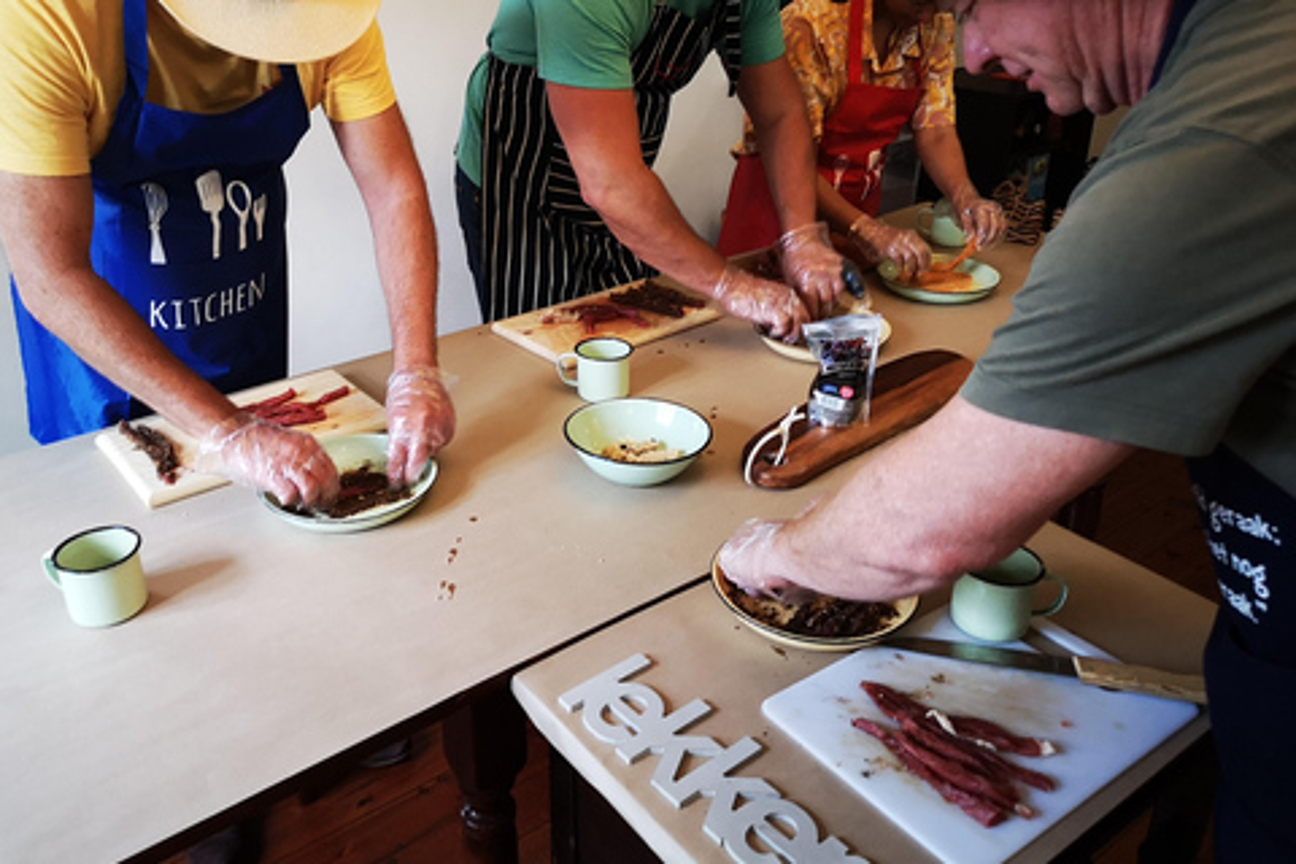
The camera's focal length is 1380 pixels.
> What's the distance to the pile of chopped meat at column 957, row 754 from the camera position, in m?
About 1.170m.
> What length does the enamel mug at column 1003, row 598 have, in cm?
close to 10.8cm
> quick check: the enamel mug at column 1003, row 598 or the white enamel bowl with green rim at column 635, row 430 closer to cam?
The enamel mug is nearer.
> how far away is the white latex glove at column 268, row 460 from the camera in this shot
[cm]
That's 146.3cm.
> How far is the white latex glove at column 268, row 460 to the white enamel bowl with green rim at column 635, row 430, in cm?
44.0cm
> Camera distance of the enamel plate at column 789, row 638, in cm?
Close to 130.5cm.
